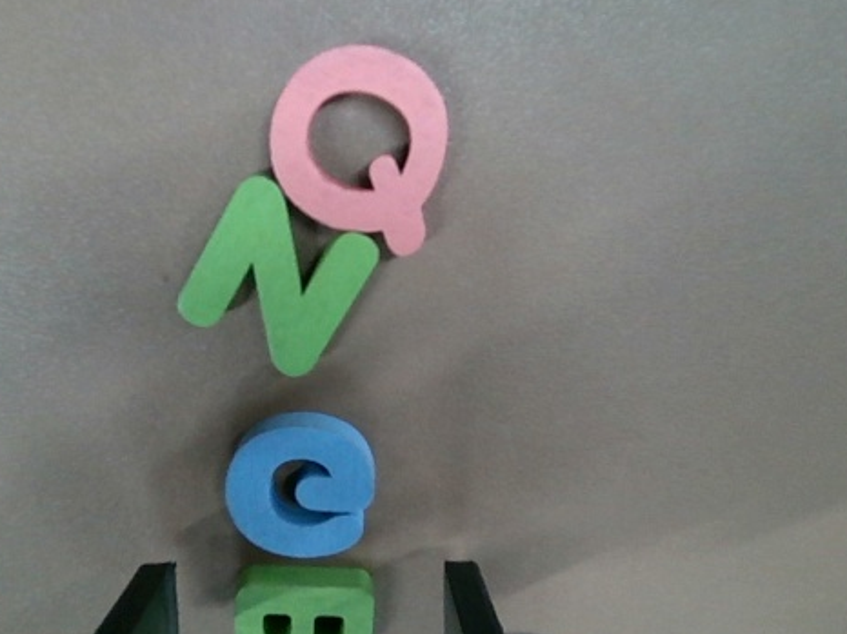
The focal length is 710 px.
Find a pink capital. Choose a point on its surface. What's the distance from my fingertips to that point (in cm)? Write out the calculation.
Where the fingertips would meet: pixel (309, 593), depth: about 16.4 cm
Pink capital: pixel (389, 208), depth: about 13.6 cm
Ahead = object depth - fingertip depth = 13.6 - 16.4 = -2.8 cm
Right of the fingertips: about 1.7 cm
Down from the fingertips: about -8.5 cm
Straight-line distance = sqrt(ahead^2 + right^2 + down^2) = sqrt((-2.8)^2 + 1.7^2 + (-8.5)^2) = 9.1 cm
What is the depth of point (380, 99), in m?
0.130
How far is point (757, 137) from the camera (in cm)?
13.6
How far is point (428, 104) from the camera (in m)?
0.130
